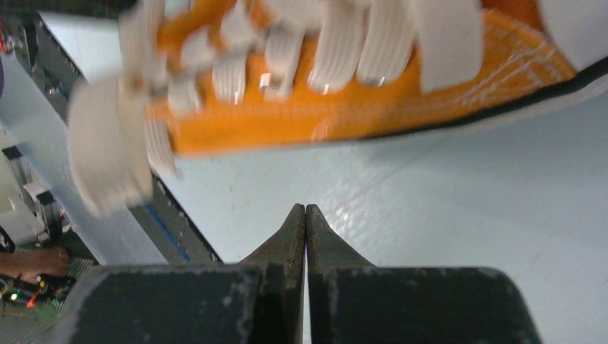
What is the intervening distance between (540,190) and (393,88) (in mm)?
75

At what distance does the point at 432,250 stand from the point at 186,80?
0.434ft

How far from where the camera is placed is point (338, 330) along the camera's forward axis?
31mm

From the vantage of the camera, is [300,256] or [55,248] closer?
[300,256]

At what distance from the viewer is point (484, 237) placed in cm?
13.2

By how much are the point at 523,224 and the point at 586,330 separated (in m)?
0.052

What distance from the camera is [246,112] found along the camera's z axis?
0.334 feet

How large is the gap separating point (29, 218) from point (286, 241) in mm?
1088

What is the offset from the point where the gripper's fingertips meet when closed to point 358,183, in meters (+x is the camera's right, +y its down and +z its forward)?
(0.027, -0.012, 0.011)

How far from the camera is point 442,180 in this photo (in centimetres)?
13.2

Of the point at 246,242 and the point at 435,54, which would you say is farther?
the point at 246,242

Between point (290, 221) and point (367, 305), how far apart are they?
86mm

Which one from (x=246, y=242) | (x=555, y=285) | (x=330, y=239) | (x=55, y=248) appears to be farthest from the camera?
(x=55, y=248)

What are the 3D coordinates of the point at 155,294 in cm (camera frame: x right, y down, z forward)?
(-1.6, 1.3, 3.2)

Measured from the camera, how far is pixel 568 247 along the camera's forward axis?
0.114 m

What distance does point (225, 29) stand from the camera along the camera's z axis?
90 mm

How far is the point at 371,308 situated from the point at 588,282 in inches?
5.26

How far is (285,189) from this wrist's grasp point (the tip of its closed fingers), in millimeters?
50

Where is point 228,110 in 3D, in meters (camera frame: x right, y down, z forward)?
(-0.026, -0.021, 0.103)

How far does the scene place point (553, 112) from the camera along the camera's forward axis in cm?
9.9

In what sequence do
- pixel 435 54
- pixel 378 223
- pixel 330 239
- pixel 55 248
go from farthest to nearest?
pixel 55 248 → pixel 378 223 → pixel 330 239 → pixel 435 54

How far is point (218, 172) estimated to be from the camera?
9.26 inches

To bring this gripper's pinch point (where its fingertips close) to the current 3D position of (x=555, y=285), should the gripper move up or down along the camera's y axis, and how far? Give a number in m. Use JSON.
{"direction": "down", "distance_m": 0.028}

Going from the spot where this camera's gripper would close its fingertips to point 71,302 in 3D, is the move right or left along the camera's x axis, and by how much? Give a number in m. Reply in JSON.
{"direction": "left", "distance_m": 0.024}

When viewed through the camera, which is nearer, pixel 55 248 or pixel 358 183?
pixel 358 183

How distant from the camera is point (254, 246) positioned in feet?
0.834

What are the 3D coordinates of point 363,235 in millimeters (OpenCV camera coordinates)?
(32, 36, 175)
